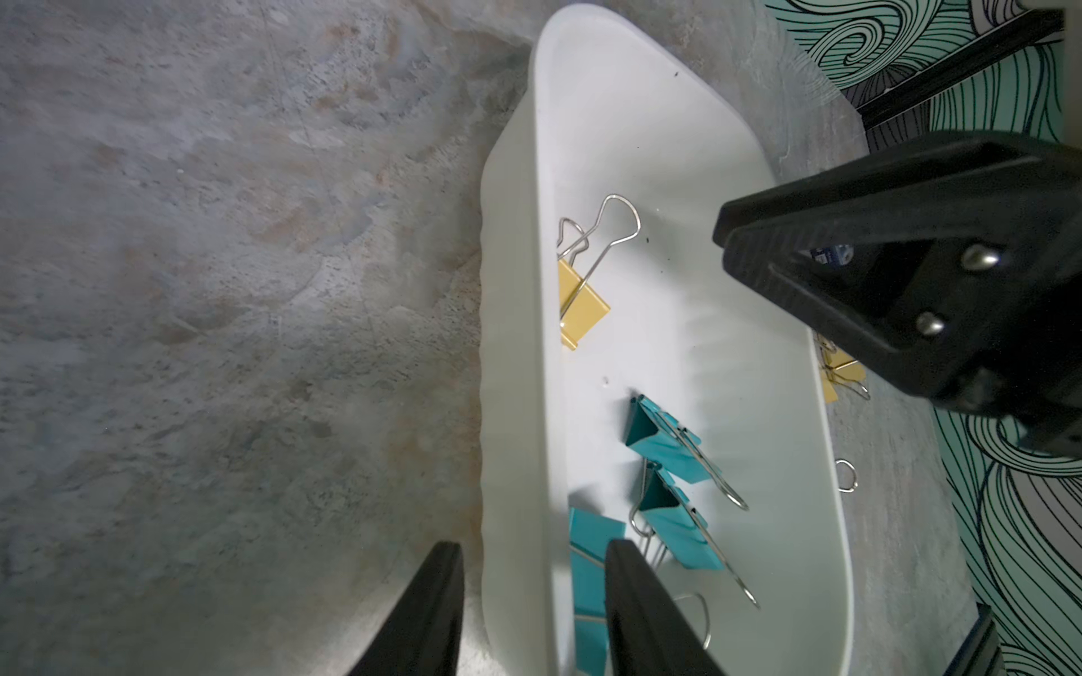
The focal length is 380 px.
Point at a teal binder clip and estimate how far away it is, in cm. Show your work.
Pixel: (655, 437)
Edge pixels: (630, 416), (745, 501)
Size in pixels = sqrt((745 - 630)^2 + (501 - 416)^2) = 143 px
Physical size ≈ 7.2 cm
Depth = focal length * physical size / size in pixels = 380 * 7.2 / 143 = 19.1 cm
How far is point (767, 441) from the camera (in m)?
0.19
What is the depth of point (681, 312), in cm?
22.6
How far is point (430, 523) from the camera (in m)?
0.13
